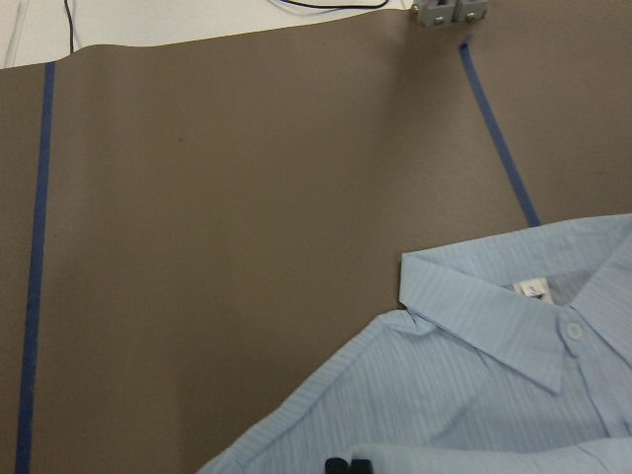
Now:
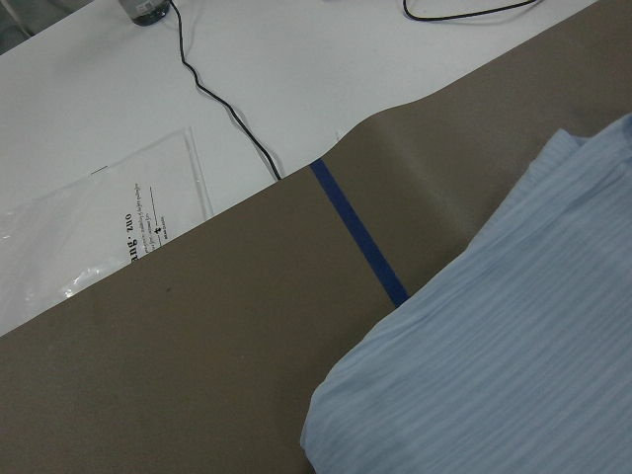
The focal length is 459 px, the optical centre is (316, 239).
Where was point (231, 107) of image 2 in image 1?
out of view
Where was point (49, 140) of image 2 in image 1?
out of view
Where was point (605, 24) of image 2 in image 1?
[285, 46]
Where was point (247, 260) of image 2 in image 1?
out of view
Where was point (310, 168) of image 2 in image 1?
[45, 66]
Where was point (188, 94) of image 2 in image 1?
out of view
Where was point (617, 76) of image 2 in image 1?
[263, 84]
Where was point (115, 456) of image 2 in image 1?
out of view
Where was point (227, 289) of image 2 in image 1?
out of view
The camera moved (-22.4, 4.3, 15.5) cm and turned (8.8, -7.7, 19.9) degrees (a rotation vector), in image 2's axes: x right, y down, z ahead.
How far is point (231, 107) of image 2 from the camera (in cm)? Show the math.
In image 1: out of view, so can't triangulate
Depth ≈ 56.2 cm
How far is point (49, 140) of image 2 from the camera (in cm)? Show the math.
In image 1: out of view, so can't triangulate
Depth ≈ 63.6 cm
